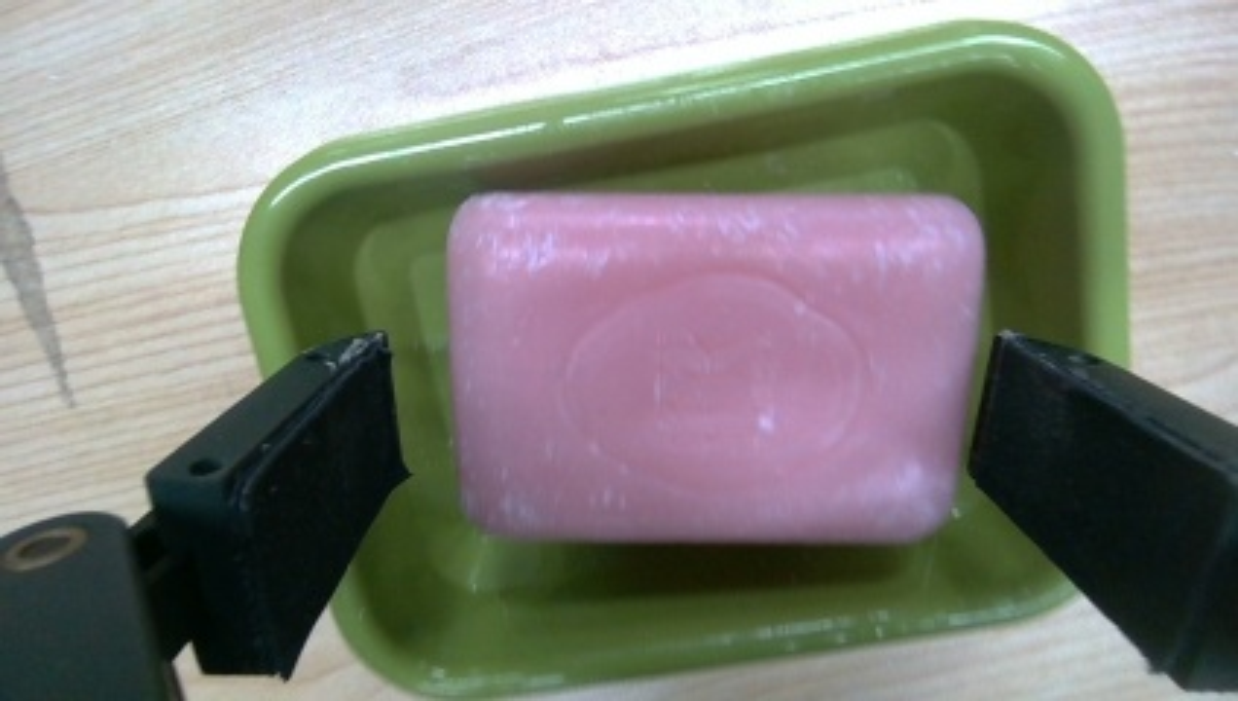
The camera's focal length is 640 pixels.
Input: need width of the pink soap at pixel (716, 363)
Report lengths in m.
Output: 0.049m
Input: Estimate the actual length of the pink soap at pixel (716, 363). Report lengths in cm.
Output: 6.9cm
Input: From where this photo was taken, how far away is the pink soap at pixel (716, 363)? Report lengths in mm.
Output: 87mm
